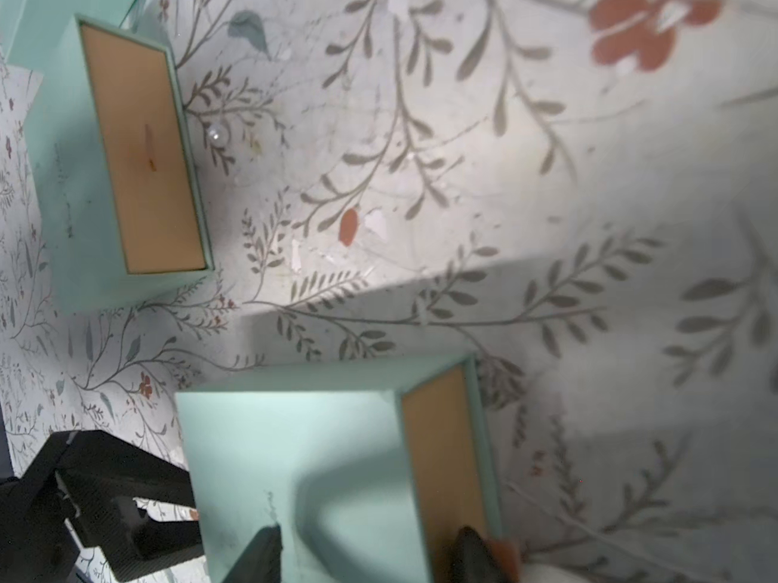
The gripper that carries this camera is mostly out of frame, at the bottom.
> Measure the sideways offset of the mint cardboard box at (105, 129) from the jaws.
Left 9.8 cm
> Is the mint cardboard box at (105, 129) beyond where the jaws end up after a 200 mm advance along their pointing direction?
No
